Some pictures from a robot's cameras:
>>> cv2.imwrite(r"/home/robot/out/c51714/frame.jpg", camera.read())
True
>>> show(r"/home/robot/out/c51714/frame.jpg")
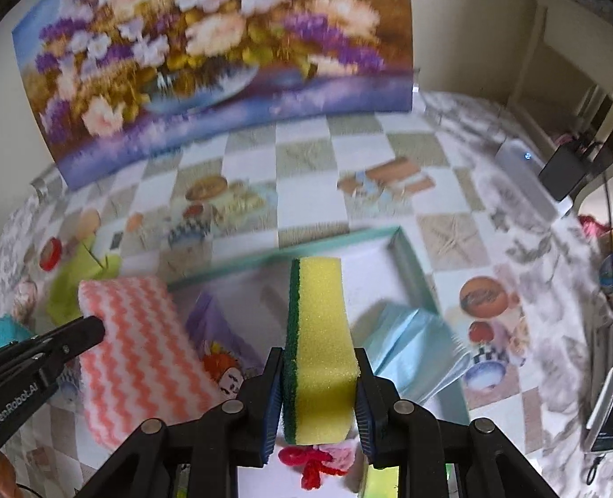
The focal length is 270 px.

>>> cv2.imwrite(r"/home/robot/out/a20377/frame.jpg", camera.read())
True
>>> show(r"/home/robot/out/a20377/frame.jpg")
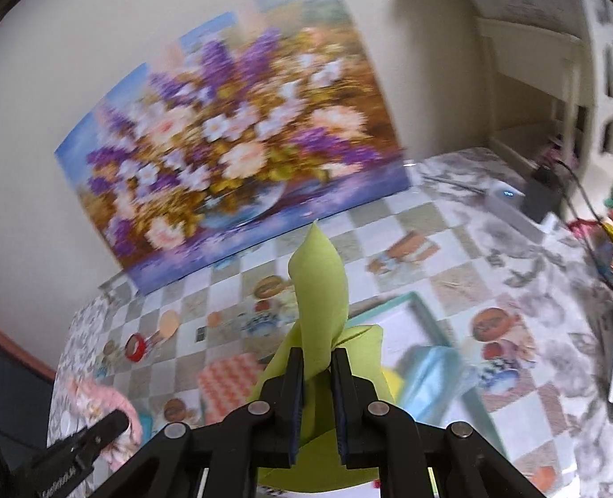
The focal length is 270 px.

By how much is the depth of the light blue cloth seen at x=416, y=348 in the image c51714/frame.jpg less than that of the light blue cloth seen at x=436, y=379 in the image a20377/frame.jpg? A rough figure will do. 5 centimetres
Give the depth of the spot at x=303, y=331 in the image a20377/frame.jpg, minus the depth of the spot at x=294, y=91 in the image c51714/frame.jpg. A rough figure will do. -19 centimetres
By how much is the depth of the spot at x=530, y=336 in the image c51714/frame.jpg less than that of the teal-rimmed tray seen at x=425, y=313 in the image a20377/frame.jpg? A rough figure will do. 10 centimetres
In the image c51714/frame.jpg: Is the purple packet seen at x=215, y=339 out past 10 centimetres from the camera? yes
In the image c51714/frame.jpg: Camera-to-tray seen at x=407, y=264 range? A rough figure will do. 21 centimetres
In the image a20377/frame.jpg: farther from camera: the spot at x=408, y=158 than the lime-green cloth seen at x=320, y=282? yes
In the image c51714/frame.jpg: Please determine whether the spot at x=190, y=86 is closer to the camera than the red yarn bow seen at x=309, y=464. no
